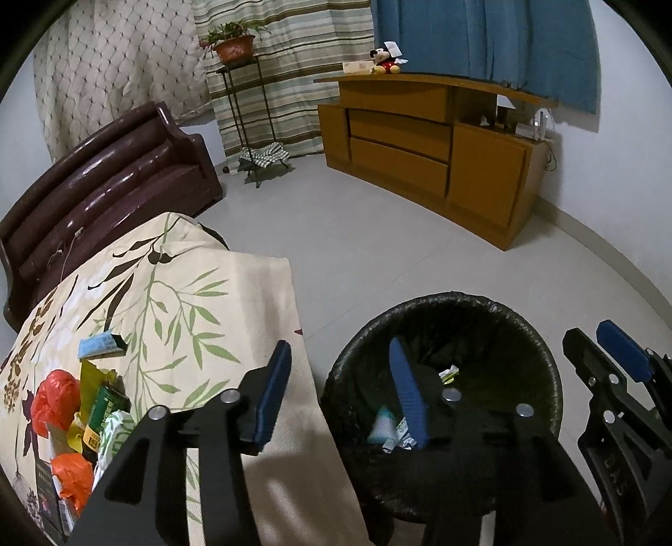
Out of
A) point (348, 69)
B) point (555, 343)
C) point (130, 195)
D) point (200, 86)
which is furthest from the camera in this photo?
point (200, 86)

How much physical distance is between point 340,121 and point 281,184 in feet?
2.014

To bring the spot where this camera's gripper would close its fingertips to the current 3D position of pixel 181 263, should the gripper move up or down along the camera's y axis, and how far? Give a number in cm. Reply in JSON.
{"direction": "up", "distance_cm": 5.4}

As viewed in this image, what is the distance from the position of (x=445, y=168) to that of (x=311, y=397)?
3.725ft

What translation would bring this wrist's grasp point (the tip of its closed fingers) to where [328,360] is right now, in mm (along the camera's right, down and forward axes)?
(-35, 208, 652)

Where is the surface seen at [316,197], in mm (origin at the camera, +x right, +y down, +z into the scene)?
(-141, -509, 1487)

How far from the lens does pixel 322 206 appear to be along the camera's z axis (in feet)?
4.591

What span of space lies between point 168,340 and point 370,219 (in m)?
1.194

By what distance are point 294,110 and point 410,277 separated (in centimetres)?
163.6

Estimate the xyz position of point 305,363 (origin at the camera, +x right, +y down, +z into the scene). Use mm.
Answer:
(-25, 59, 182)

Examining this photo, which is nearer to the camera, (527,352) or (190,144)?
(527,352)

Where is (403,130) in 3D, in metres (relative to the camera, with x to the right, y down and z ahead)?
(0.302, -0.723, 1.051)

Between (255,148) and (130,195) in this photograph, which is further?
(255,148)

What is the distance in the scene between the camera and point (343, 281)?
100.5 centimetres

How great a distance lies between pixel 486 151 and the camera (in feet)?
2.569

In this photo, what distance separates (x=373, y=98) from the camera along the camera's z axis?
102.2 cm

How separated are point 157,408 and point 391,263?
3.335ft

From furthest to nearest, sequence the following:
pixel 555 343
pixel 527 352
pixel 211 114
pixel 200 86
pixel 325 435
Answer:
1. pixel 211 114
2. pixel 200 86
3. pixel 555 343
4. pixel 527 352
5. pixel 325 435

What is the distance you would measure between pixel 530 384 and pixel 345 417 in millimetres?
205

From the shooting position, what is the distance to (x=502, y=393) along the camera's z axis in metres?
0.252

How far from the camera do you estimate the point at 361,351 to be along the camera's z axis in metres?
0.273

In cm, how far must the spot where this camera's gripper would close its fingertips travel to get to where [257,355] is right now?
5.3

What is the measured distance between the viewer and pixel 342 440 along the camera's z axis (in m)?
0.210

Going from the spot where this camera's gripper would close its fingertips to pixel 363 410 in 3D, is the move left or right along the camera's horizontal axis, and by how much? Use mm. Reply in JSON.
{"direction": "right", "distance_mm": 27}

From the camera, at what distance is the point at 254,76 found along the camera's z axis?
4.437 ft

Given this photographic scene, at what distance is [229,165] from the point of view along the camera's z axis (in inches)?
77.75

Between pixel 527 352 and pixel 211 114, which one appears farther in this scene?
pixel 211 114
